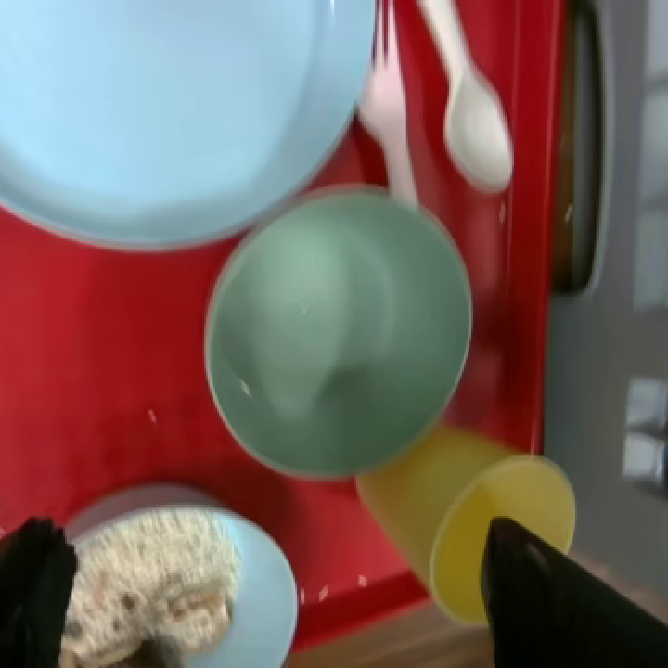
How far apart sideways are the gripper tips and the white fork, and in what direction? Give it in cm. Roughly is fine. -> 5 centimeters to the right
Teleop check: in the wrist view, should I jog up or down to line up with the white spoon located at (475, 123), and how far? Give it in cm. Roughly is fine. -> 4 centimeters up
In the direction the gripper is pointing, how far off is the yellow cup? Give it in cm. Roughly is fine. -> 12 centimeters
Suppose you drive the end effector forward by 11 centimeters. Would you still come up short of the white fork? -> Yep
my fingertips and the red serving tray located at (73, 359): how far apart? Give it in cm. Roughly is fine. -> 18 centimeters
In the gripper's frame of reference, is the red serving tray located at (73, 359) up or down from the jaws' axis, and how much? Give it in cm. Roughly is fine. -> 5 centimeters down
